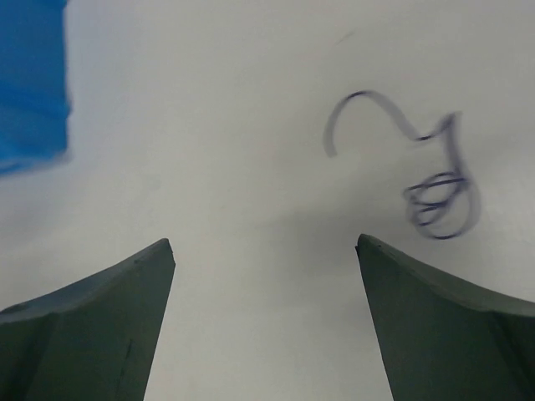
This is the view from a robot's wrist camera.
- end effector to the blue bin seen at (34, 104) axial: 9 in
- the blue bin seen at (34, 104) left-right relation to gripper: left
